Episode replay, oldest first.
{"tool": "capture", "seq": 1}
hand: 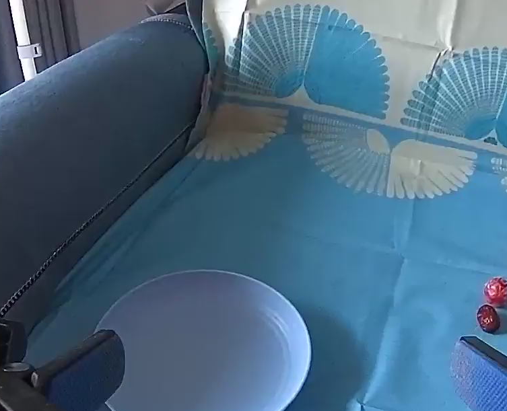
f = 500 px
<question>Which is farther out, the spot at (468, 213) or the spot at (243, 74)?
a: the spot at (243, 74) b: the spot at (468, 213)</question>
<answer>a: the spot at (243, 74)</answer>
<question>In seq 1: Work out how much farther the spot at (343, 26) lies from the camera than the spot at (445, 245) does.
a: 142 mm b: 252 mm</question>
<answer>a: 142 mm</answer>
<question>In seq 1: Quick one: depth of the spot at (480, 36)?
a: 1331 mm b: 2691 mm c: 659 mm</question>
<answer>c: 659 mm</answer>
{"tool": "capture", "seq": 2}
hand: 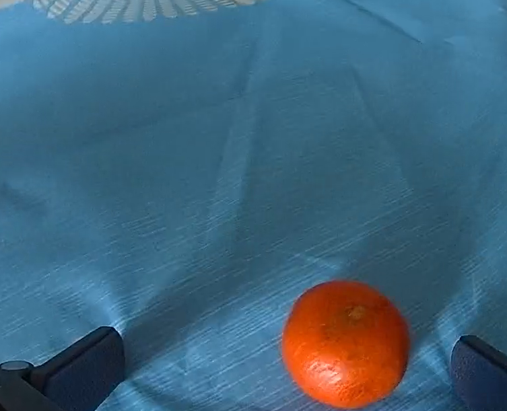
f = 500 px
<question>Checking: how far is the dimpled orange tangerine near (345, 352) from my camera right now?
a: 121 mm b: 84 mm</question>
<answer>a: 121 mm</answer>
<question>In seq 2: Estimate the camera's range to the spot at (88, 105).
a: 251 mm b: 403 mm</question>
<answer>a: 251 mm</answer>
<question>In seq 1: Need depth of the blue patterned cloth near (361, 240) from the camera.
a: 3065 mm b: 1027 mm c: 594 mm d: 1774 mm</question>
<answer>c: 594 mm</answer>
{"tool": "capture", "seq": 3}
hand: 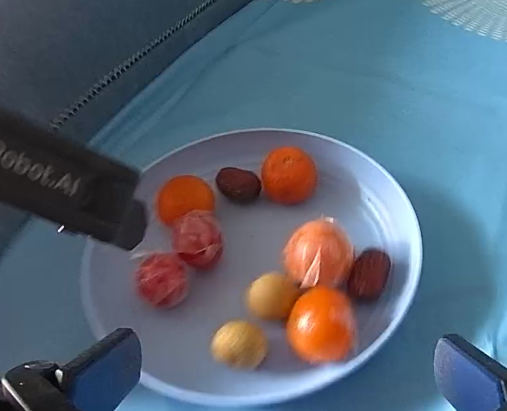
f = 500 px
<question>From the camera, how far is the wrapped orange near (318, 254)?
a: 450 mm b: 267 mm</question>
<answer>b: 267 mm</answer>
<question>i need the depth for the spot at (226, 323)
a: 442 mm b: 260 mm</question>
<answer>b: 260 mm</answer>
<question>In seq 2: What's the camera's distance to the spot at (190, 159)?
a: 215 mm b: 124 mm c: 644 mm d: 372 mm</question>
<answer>a: 215 mm</answer>
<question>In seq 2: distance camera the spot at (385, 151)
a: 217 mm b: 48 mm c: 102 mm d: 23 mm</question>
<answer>a: 217 mm</answer>
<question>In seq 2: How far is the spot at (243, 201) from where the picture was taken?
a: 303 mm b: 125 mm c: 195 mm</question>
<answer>c: 195 mm</answer>
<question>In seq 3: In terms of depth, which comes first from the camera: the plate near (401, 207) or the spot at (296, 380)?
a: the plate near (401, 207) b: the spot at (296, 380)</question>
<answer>b: the spot at (296, 380)</answer>
